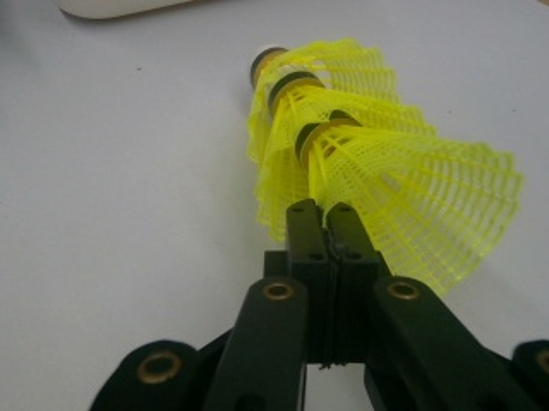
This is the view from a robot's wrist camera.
| depth reading for pixel (457, 84) (millimetres) | 214 |
| depth reading for pixel (67, 74) (millimetres) | 205 |
| depth reading for pixel (117, 348) (millimetres) | 123 |
| depth reading for pixel (445, 81) (millimetres) | 216 |
